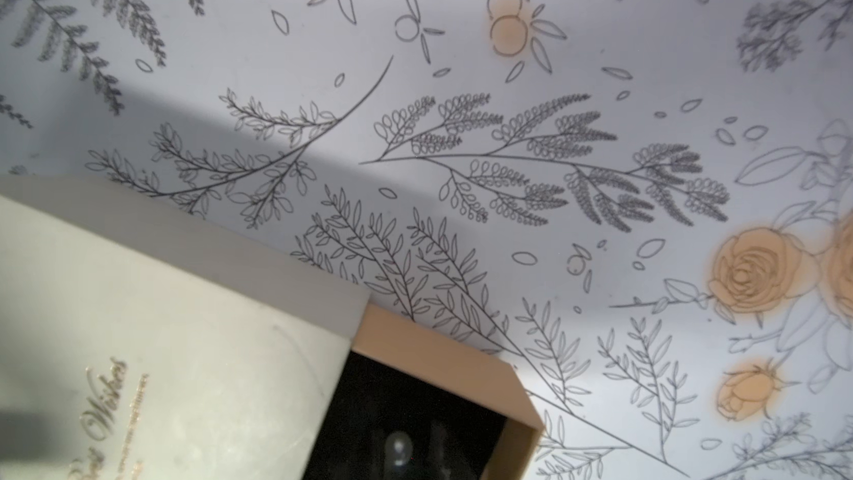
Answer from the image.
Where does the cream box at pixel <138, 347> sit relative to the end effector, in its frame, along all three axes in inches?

2.4 left, then 1.3 up, then 0.1 back

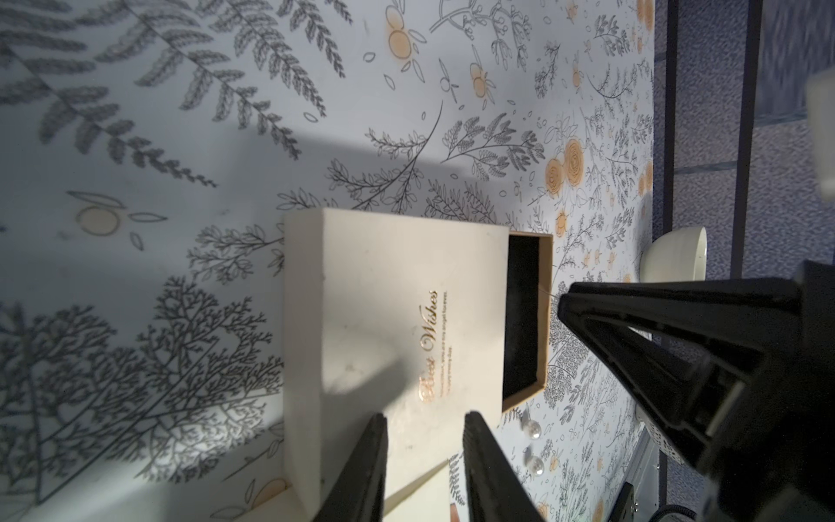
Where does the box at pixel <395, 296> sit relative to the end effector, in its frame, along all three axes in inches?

0.3 left, then 1.3 up, then 0.7 forward

